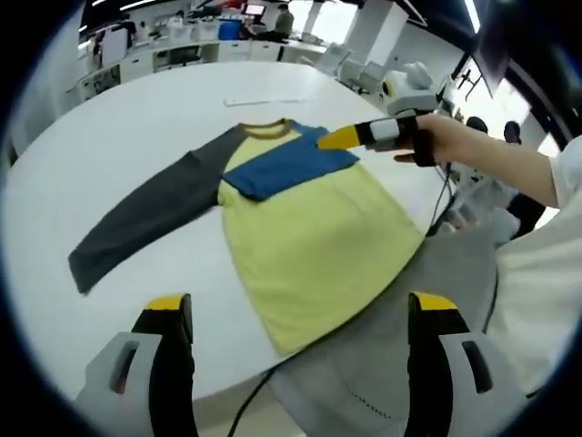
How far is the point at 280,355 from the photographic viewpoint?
18.8 cm

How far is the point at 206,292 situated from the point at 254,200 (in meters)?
0.160

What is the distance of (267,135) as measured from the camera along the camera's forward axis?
16.32 inches

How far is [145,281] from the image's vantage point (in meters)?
0.184

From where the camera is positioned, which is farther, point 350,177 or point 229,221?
point 350,177

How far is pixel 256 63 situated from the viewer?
2.702 ft

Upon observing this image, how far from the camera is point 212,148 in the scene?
0.346m

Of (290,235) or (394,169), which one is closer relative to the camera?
(290,235)

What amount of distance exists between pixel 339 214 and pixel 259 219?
14.2cm

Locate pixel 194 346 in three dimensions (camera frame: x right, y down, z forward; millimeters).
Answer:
(-126, 158, 164)

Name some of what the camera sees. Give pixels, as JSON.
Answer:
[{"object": "white table", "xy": [136, 119]}]

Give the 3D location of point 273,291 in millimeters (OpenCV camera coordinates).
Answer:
(-33, 100, 234)

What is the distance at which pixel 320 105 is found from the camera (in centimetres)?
61.5

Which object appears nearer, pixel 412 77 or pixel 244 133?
pixel 412 77

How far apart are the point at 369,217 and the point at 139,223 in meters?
0.407

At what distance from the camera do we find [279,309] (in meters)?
0.222

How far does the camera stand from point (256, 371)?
16.9 cm

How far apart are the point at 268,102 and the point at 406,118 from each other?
1.535 feet
